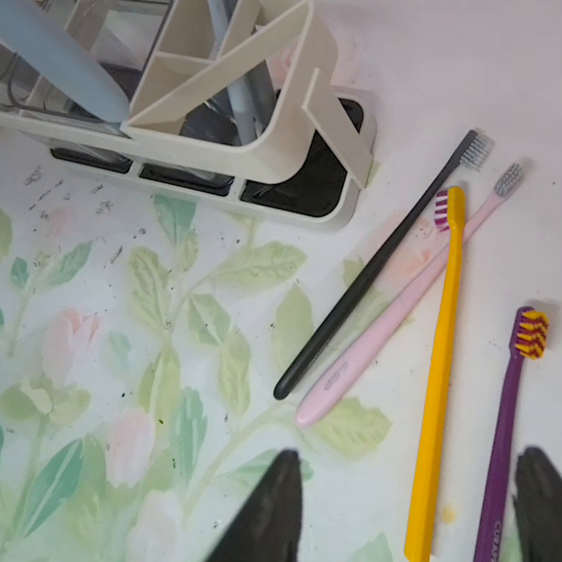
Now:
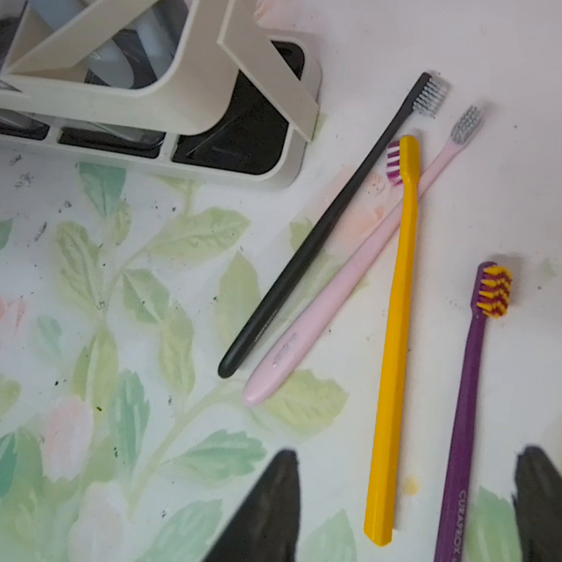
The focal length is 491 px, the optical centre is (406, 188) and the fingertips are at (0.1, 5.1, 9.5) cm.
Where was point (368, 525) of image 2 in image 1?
[407, 549]
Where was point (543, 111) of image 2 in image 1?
out of view
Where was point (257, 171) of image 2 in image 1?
[316, 213]
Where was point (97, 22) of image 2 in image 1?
[202, 86]
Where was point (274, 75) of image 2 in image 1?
[340, 131]
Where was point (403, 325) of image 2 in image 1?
[446, 361]
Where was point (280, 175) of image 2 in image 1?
[337, 218]
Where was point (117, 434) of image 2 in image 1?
[176, 447]
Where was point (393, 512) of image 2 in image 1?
[431, 538]
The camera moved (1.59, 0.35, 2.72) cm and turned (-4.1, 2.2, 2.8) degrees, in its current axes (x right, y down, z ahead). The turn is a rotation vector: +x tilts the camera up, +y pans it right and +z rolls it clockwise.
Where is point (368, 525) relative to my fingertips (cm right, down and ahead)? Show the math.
In image 1: (407, 549)
Lens distortion: small
With the camera's turn undone = (407, 549) rotated by (4.1, -2.2, -2.8) degrees = (405, 497)
Disparity in x = 405 - 368 = 37 px
Pixels from centre = 405 - 406 = -1 px
Depth = (focal length * move right - pixels from centre * move ahead) / disparity = (491 * 1.59 - (-1) * 2.72) / 37 = (780.69 - (-2.72)) / 37 = 783.41 / 37 = 21.2 cm
Right of the camera: about -1.6 cm
Down from the camera: about 13.5 cm
Offset = (right, down, depth) - fingertips = (-1.6, 13.5, 21.2) - (0.1, 5.1, 9.5) = (-1.7, 8.4, 11.7) cm
Between the fingers? no
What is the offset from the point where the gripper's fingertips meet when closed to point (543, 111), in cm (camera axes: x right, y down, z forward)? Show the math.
In image 1: out of view, so can't triangulate
Estimated depth: about 26.6 cm
Right of the camera: about 7.4 cm
Down from the camera: about -3.9 cm
Offset = (right, down, depth) - fingertips = (7.4, -3.9, 26.6) - (0.1, 5.1, 9.5) = (7.3, -9.0, 17.1) cm
Between the fingers? no
